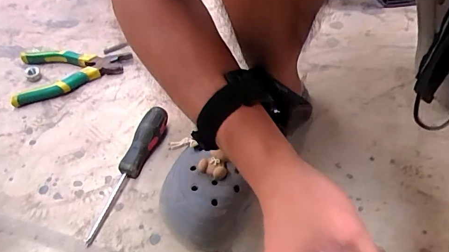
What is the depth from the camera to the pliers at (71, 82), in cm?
61.7
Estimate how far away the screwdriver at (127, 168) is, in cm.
46.0
